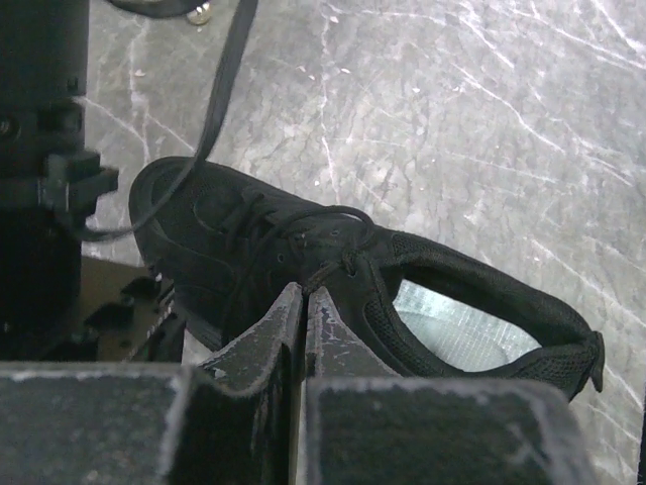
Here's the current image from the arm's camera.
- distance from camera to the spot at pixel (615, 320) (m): 0.285
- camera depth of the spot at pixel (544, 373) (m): 0.160
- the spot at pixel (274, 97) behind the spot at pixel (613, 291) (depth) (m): 0.090
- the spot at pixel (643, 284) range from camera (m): 0.297
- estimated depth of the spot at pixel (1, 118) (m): 0.091
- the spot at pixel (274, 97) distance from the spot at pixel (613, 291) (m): 0.305
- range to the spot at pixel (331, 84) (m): 0.392
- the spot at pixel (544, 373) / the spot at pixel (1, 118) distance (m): 0.181
